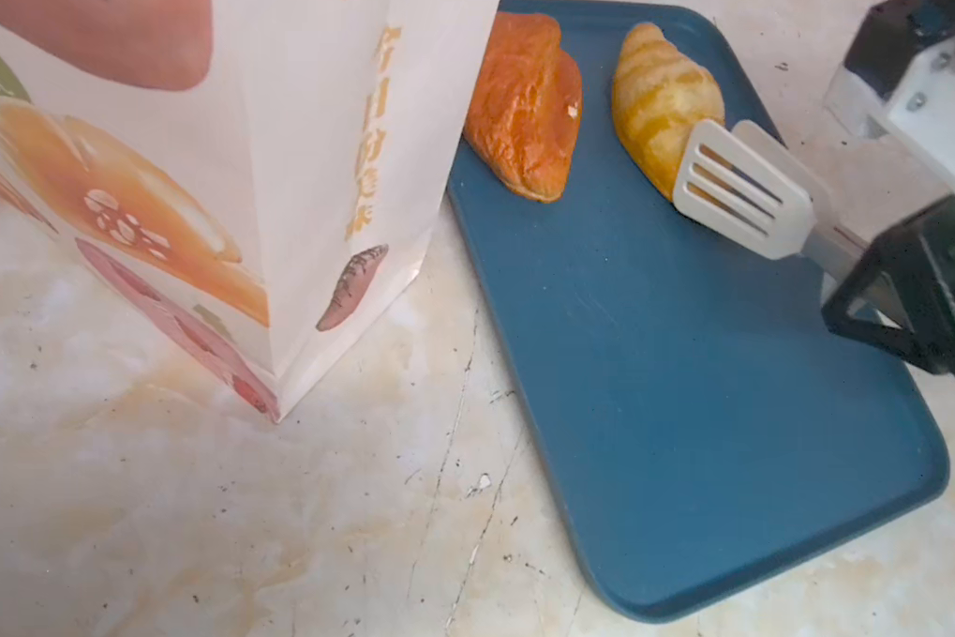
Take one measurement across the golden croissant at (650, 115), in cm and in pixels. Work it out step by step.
Real span ≈ 6.6 cm
Edge pixels: (624, 146), (695, 63)
Span in the image = √((695 − 624)² + (146 − 63)²) = 109 px
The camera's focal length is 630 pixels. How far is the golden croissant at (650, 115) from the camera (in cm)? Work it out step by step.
Depth = focal length × real span ÷ span in the image = 630 × 6.6 ÷ 109 = 38.1 cm
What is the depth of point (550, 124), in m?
0.369
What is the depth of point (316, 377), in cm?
29.8
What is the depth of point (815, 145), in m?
0.505
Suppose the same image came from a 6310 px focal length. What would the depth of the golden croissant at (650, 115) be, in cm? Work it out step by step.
Depth = focal length × real span ÷ span in the image = 6310 × 6.6 ÷ 109 = 382.1 cm
